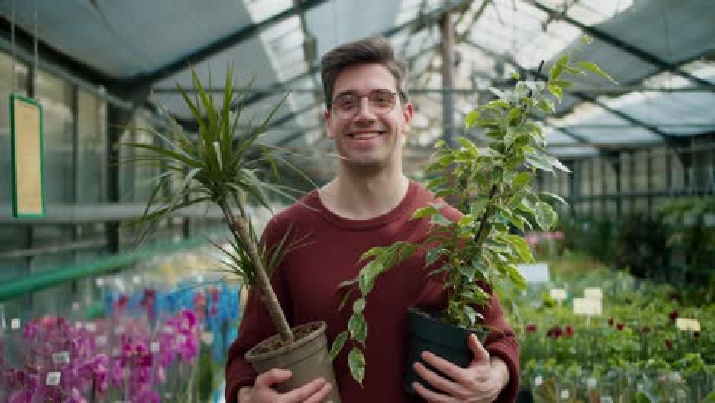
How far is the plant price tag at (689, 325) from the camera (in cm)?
246.1
